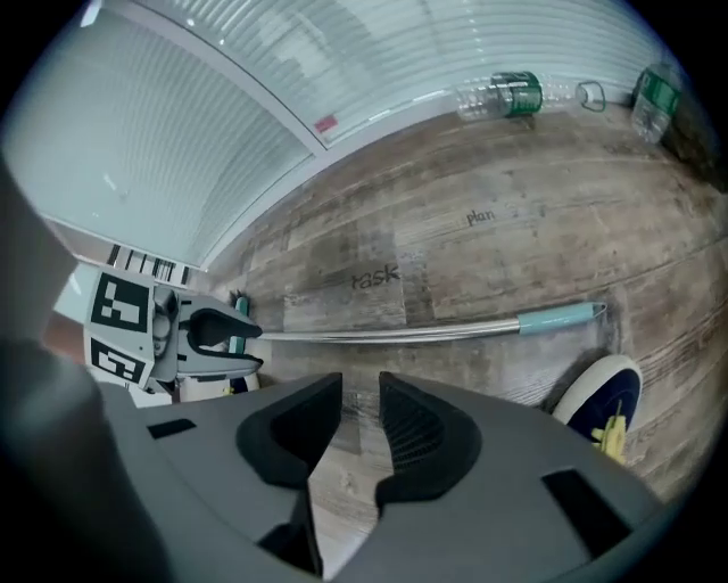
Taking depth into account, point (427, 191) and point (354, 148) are 0.26 metres apart.
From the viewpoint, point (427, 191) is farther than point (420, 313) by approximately 0.04 metres.
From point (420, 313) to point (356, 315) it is 0.10 metres.
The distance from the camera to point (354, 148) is 0.37 metres.
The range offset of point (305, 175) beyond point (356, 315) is 0.17 metres.
